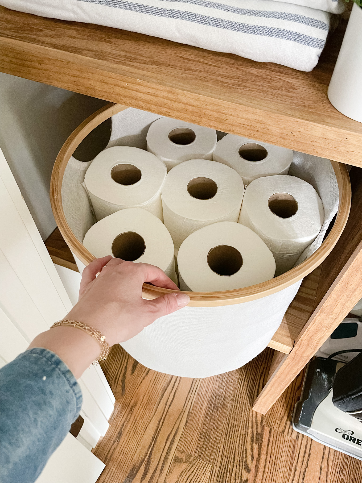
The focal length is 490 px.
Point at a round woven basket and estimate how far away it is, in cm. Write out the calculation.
Pixel: (195, 297)
Endpoints: (52, 183), (318, 263)
Span in pixels = sqrt((318 - 52)**2 + (263 - 183)**2) = 278 px
True span ~ 36.1 cm
Depth = focal length * true span / span in pixels = 490 * 36.1 / 278 = 63.6 cm
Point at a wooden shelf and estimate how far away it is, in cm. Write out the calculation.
Pixel: (285, 326)
Endpoints: (46, 247), (309, 317)
Span in pixels = sqrt((309 - 46)**2 + (317 - 247)**2) = 272 px
True span ~ 47.6 cm
Depth = focal length * true span / span in pixels = 490 * 47.6 / 272 = 85.8 cm
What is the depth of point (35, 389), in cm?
47.5
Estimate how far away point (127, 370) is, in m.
1.171
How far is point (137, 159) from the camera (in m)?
0.805
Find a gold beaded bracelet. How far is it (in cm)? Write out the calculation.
Pixel: (90, 333)
Endpoints: (63, 318), (108, 351)
Span in pixels = sqrt((108 - 63)**2 + (351 - 318)**2) = 56 px
True span ~ 5.8 cm
Depth = focal length * true span / span in pixels = 490 * 5.8 / 56 = 50.8 cm
